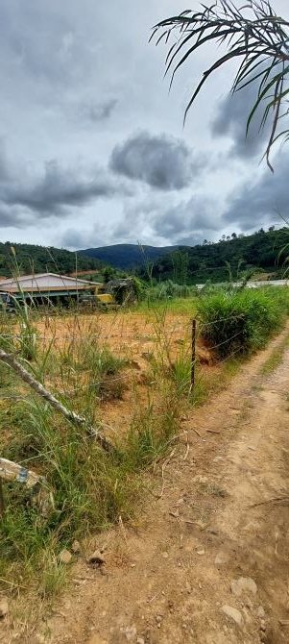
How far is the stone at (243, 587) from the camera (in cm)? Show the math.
Edges: (230, 586), (257, 586)
Real size ≈ 12.9 cm
Size in the image = 257 - 230 = 27 px
Focal length ≈ 340 px
Depth = focal length * real size / size in the image = 340 * 12.9 / 27 = 162.4 cm
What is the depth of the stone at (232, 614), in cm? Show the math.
Edges: (221, 606), (243, 623)
Real size ≈ 12.3 cm
Size in the image = sqrt((243 - 221)^2 + (623 - 606)^2) = 28 px
Depth = focal length * real size / size in the image = 340 * 12.3 / 28 = 149.4 cm
